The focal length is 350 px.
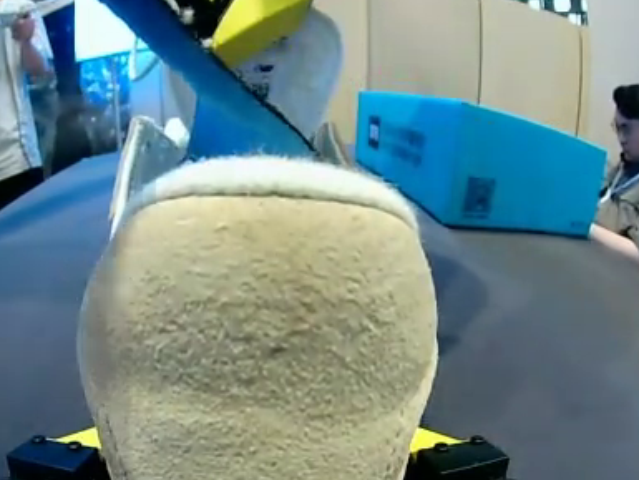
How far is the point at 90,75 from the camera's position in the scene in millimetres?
1585

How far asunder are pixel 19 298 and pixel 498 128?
19.20 inches

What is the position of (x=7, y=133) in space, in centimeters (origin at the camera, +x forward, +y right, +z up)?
(73.0, -93.1, 38.9)

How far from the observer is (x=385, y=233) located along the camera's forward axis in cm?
5.4

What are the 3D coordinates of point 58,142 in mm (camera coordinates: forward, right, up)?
(1591, -1481, 654)

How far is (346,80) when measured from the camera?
6.542 ft

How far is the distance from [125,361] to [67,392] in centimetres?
13.9

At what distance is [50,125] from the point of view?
1.508 m

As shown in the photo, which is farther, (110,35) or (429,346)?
(110,35)

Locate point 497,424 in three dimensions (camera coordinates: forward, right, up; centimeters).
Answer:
(14.1, 9.3, -8.5)

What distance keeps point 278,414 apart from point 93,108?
226.2 cm

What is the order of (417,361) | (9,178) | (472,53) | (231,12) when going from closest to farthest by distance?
(417,361) < (231,12) < (9,178) < (472,53)

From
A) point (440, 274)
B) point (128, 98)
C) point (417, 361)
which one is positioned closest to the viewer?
point (417, 361)

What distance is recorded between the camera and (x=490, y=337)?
20.5 centimetres

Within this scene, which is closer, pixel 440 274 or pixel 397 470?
pixel 397 470

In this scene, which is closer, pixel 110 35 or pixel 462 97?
pixel 110 35

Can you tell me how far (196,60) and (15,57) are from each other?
1.251 meters

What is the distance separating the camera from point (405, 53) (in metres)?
2.053

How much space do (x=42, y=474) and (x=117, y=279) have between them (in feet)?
0.174

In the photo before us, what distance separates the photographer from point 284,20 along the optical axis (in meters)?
0.092

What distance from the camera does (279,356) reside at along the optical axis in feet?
0.161

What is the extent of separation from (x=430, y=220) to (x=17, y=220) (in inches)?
21.65

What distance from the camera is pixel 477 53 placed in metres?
2.056
